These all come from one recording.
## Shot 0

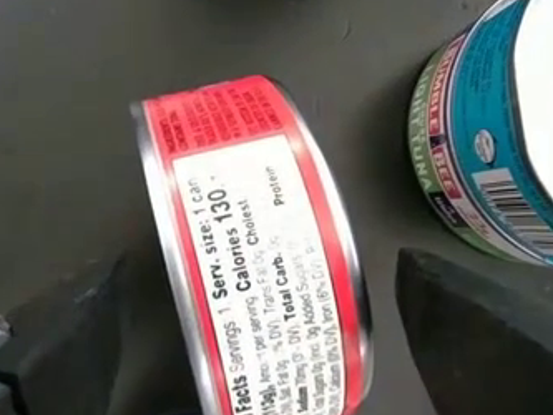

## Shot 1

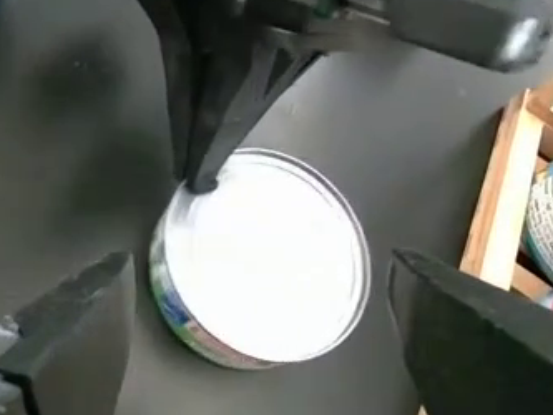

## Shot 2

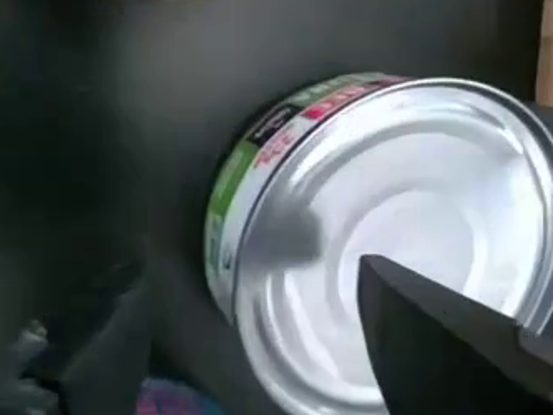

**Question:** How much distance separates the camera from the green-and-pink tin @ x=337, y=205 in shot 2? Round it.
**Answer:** 4 inches

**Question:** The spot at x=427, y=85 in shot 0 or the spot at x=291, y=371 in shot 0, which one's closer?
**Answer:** the spot at x=291, y=371 in shot 0

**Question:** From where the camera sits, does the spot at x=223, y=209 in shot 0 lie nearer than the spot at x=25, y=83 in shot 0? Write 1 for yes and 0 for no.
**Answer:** 1

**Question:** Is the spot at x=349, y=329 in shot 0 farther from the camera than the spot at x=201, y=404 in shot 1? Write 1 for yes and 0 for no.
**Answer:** 0

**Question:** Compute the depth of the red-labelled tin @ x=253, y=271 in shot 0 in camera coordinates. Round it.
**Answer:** 4 inches

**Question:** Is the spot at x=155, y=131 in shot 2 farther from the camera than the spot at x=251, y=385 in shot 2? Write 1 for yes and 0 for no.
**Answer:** 0

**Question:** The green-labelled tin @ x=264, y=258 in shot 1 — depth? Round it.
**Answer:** 9 inches

